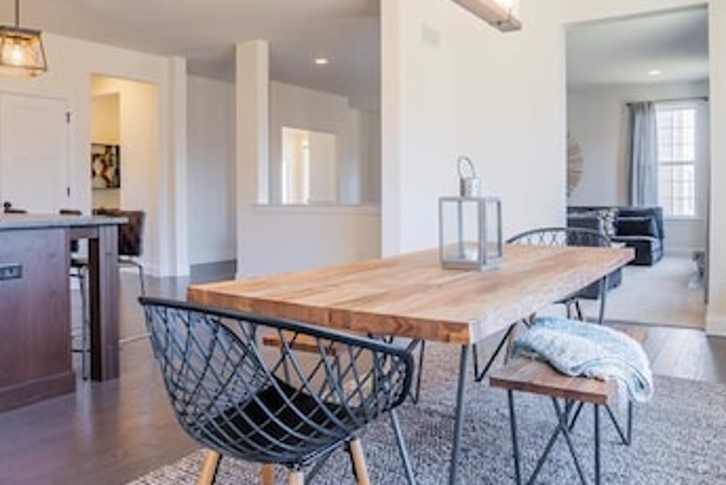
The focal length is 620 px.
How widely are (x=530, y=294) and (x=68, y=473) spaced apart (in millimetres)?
1768

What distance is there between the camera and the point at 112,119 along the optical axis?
866 centimetres

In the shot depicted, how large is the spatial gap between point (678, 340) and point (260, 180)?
4.02 meters

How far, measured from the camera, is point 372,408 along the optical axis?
141cm

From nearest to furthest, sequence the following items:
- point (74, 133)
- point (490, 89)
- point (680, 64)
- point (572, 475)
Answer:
point (572, 475) < point (490, 89) < point (74, 133) < point (680, 64)

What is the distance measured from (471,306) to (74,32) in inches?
230

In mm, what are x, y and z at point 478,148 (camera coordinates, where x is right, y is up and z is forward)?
(985, 816, 5245)

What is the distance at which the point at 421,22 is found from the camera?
193 inches

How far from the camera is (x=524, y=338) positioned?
6.85 ft

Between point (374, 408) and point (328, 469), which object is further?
point (328, 469)

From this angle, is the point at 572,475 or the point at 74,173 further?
the point at 74,173

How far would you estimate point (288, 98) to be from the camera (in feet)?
30.0

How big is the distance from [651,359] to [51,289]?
10.9 feet

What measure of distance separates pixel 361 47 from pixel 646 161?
496 cm

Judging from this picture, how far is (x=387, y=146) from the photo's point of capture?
475 cm

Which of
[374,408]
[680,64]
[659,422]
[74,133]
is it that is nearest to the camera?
[374,408]

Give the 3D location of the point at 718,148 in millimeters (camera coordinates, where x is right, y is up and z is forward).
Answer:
(2462, 659, 4231)

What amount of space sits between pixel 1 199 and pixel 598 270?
18.0ft

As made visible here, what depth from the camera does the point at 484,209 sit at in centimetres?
217

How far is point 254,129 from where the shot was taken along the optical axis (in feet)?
20.3

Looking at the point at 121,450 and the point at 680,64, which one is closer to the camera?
the point at 121,450

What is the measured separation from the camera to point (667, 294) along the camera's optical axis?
232 inches

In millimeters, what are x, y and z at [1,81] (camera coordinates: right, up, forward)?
(-3320, 1495, 5614)
